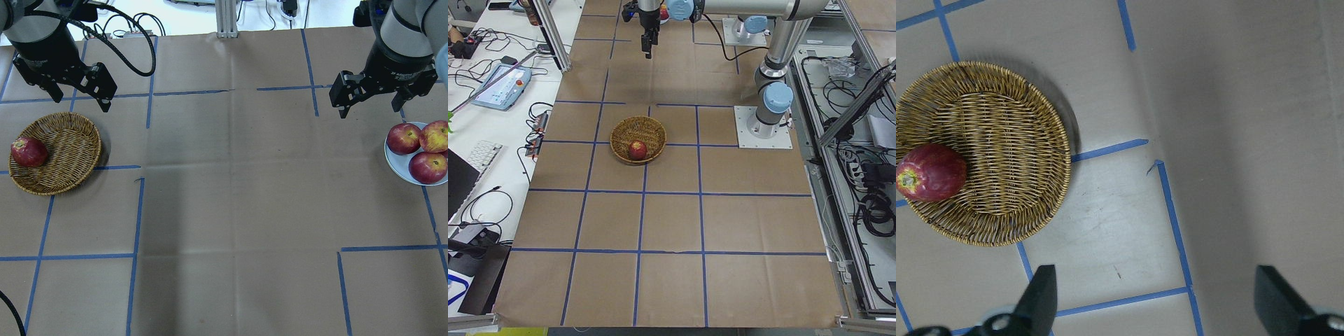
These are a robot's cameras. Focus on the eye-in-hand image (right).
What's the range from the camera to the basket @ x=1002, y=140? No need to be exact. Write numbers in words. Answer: eighteen inches
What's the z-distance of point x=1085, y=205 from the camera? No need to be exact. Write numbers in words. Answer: nineteen inches
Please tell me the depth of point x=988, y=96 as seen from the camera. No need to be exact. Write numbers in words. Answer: eighteen inches
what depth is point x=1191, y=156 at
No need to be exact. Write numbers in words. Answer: eighteen inches
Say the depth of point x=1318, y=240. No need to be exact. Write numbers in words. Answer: nineteen inches
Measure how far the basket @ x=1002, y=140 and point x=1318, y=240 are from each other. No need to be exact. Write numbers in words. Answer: nineteen inches
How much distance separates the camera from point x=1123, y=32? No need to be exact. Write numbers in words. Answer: seventeen inches
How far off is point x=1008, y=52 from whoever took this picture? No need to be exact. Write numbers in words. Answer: seventeen inches
